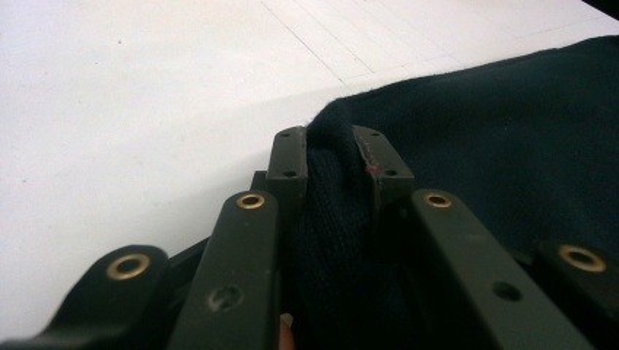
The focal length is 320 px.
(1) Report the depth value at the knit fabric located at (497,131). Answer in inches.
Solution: 7.2 inches
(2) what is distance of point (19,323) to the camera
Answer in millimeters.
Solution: 88 millimeters
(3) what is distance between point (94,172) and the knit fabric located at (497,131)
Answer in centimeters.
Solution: 20.3 centimeters
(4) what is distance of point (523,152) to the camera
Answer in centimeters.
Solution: 17.7 centimeters
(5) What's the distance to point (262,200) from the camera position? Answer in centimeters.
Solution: 7.8 centimeters
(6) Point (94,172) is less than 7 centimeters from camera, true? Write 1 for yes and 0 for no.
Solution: 0
